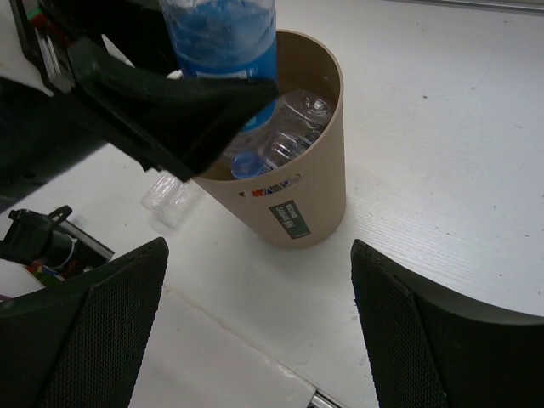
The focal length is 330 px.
Prompt: Is the spot at (110, 298) farther from the camera than the spot at (42, 280), or is it the other way around?
Response: The spot at (42, 280) is further away.

Prompt: Is it the spot at (64, 113) or the spot at (415, 39) that's farther from the camera?
Response: The more distant is the spot at (415, 39).

Prompt: What is the Euclidean distance between the spot at (415, 39) and the spot at (110, 298)?
Response: They're about 694 mm apart.

Prompt: Taking 340 mm as the threshold, is the spot at (490, 277) beyond it from the camera? (Y/N)
Response: Y

Prompt: How far does the spot at (48, 240) lie from the point of view of this shot?
Response: The camera is 552 mm from the spot at (48, 240).

Prompt: What's the distance to the spot at (176, 317) from the camera position?
Response: Estimated at 513 mm.

